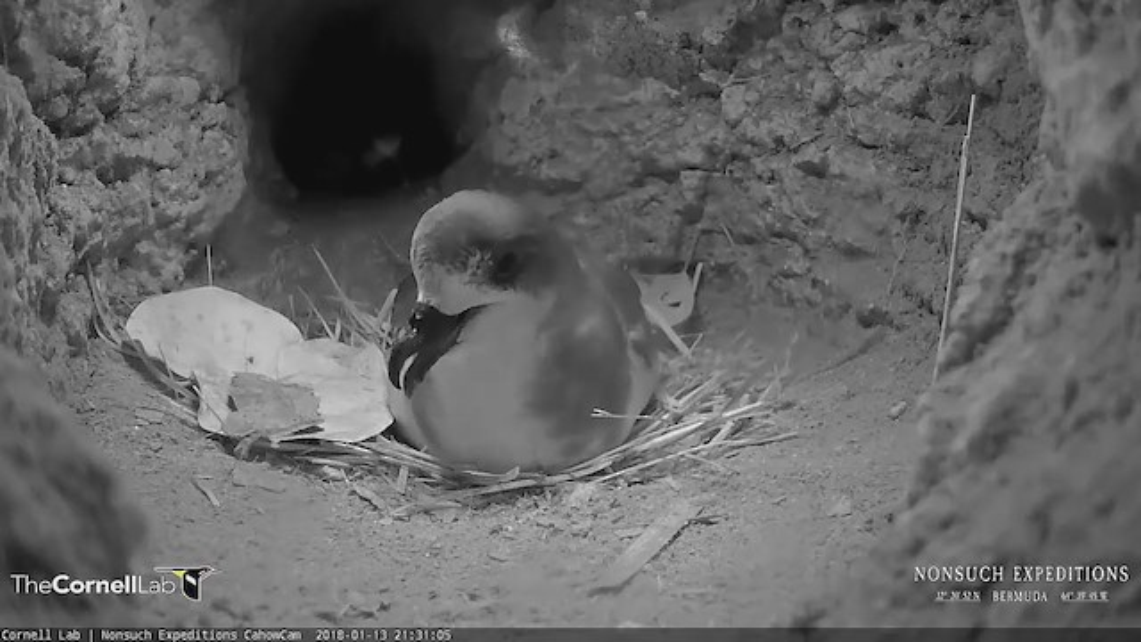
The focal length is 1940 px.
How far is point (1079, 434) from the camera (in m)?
0.657
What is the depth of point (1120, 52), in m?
0.667
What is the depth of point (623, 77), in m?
1.058
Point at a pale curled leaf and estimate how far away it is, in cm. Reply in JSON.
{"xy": [211, 332], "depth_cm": 95.9}
